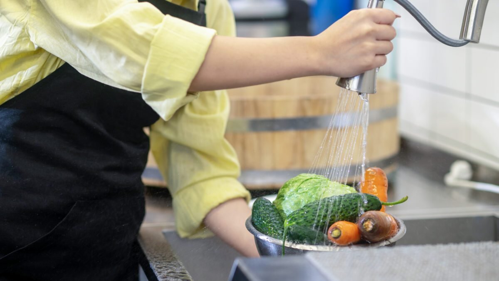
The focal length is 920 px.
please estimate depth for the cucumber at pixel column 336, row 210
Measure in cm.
136.5 cm
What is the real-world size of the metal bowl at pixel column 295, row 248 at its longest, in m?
0.219 m
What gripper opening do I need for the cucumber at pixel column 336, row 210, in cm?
3.8 cm
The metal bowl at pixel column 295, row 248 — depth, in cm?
132.6 cm
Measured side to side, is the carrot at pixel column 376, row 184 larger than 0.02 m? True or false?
true
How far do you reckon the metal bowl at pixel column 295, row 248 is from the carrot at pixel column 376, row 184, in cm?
21.9 cm
